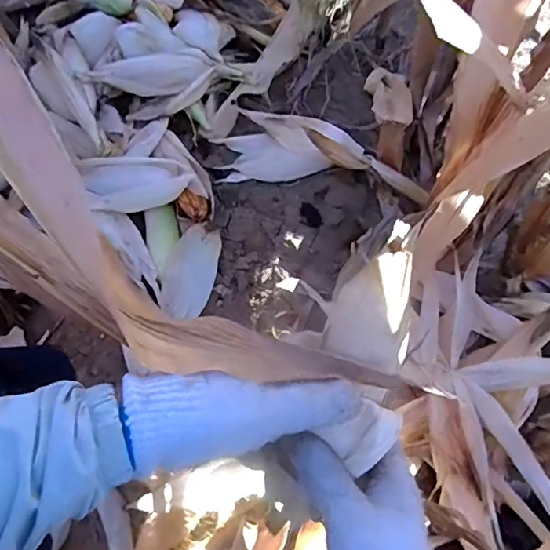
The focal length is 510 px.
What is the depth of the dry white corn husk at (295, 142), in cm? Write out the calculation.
Opposite edges: (210, 141), (353, 138)
True size ≈ 26.7 cm
Size in pixels = √((353 − 210)² + (141 − 138)²) = 143 px
Distance = focal length × true size / size in pixels = 510 × 26.7 / 143 = 95.2 cm
